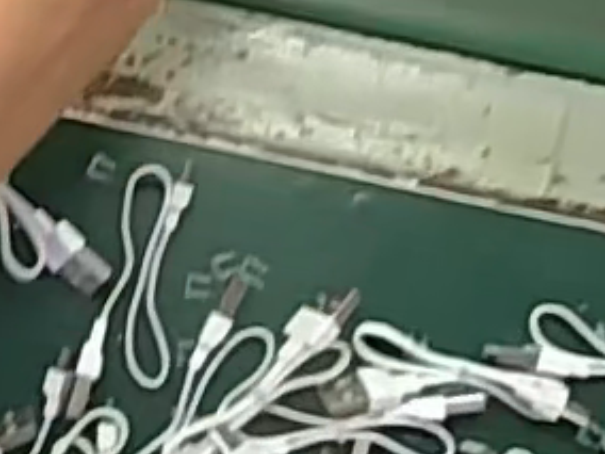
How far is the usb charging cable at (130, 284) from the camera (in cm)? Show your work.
Edge pixels: (161, 163), (135, 389)
True size ~ 6.7 cm
Apparent size = sqrt((161 - 135)**2 + (389 - 163)**2) = 227 px
Focal length ~ 1180 px
Distance from the camera = focal length * true size / apparent size = 1180 * 6.7 / 227 = 34.8 cm
